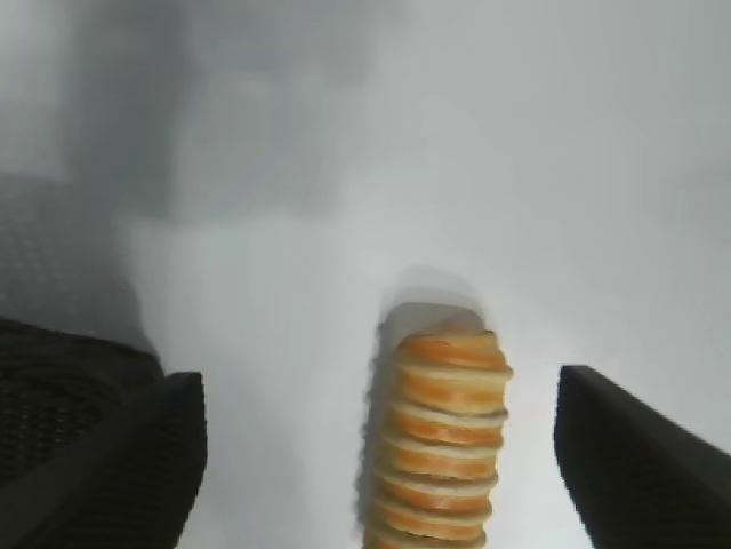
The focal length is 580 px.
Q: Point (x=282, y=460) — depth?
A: 34.1 cm.
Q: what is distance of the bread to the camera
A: 30.0 cm.
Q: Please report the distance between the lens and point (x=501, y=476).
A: 33.8 cm.
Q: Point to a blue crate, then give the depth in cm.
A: I can't tell, because I don't see any blue crate.
